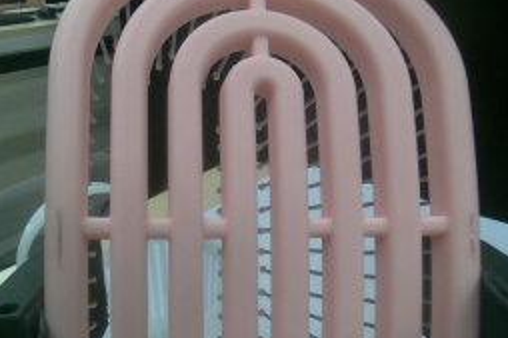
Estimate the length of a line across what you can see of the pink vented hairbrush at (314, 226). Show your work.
Real size ≈ 6.4 cm
Endpoints: (47, 226), (477, 226)
Apparent size = 477 − 47 = 430 px
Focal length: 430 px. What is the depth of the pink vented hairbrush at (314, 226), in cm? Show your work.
Depth = focal length × real size / apparent size = 430 × 6.4 / 430 = 6.4 cm
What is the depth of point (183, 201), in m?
0.061
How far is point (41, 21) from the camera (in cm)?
140.5
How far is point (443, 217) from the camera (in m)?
0.066
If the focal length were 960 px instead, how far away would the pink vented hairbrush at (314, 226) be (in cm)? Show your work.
Depth = focal length × real size / apparent size = 960 × 6.4 / 430 = 14.3 cm
